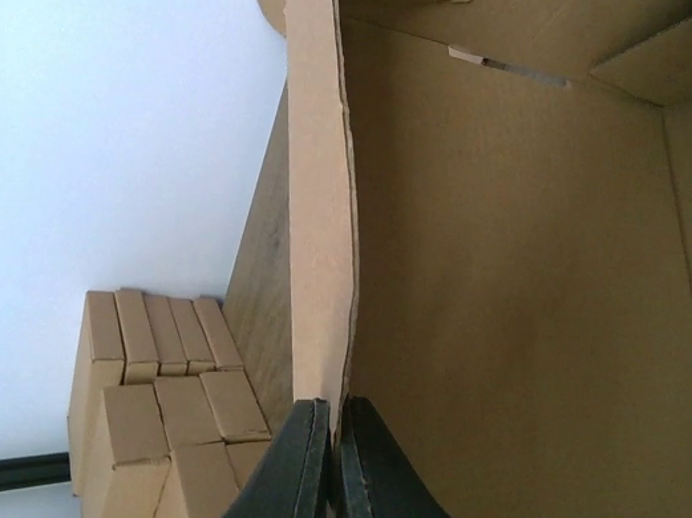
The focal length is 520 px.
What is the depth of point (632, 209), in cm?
19.3
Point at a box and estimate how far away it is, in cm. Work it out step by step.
Pixel: (100, 365)
Endpoints: (81, 488), (110, 294)
Size in pixels = √((110 - 81)² + (488 - 294)²) = 196 px
Physical size ≈ 21.9 cm
Depth = focal length × physical size / size in pixels = 520 × 21.9 / 196 = 58.1 cm
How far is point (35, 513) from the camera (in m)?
0.673
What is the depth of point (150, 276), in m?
0.663
